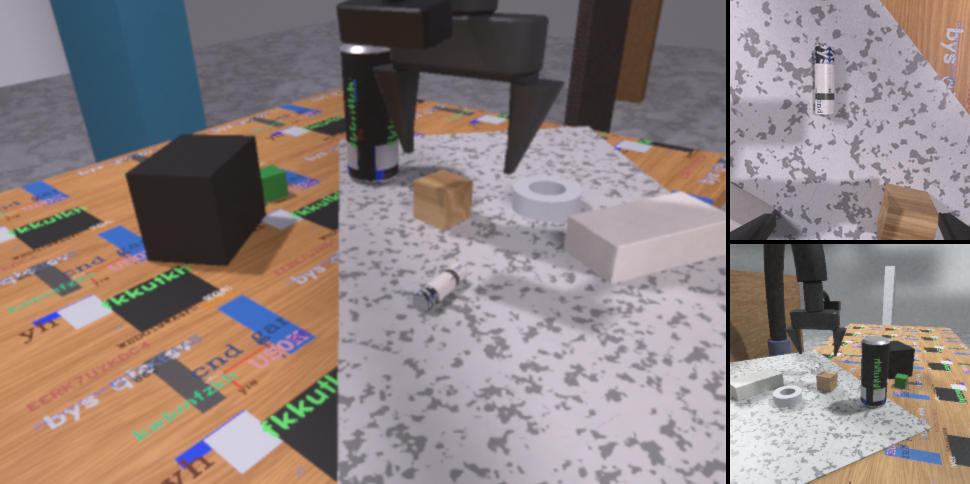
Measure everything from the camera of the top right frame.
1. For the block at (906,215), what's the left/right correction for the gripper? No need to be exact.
Probably 3 cm to the right.
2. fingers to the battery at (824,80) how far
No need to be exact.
I estimate 9 cm.
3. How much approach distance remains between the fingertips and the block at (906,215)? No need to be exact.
3 cm ahead.
